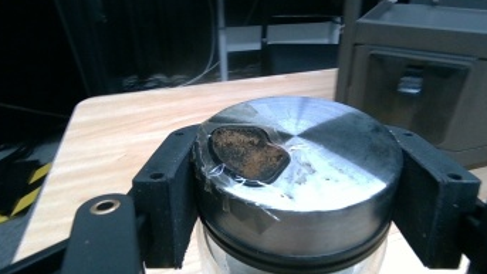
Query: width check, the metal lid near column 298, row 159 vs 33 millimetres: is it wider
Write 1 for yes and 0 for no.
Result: 1
